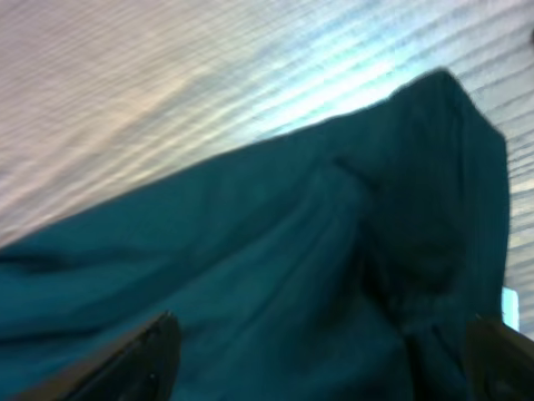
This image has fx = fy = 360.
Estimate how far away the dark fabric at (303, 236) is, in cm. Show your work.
Real span ≈ 29.4 cm
Endpoints: (29, 236), (506, 236)
Apparent span = 506 - 29 = 477 px
Depth = focal length · real span / apparent span = 360 · 29.4 / 477 = 22.2 cm
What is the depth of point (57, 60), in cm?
22.5
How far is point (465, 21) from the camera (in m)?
0.184
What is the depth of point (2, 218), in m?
0.242
